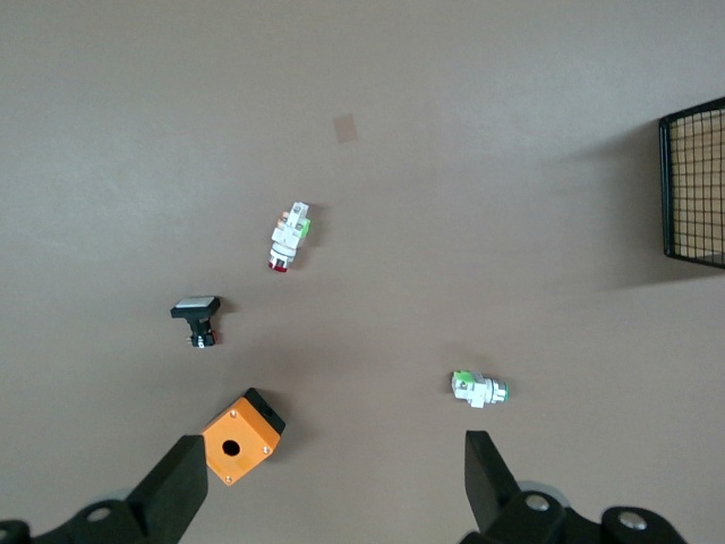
Operator: If you removed whichever of the black-bodied button at (x=199, y=317) or the white-green part without red cap at (x=479, y=389) is further right in the image, which would remain?
1: the white-green part without red cap
2: the black-bodied button
Robot: 2
Operator: In a photo editor, should I drag the black-bodied button at (x=199, y=317) right or left to bring it horizontally closer to the white-green part without red cap at (x=479, y=389)?
1: left
2: right
Robot: 2
Operator: If the robot turns its camera a little to the right, does the orange box at (x=242, y=436) move toward the middle of the view?
1: no
2: yes
Robot: 1
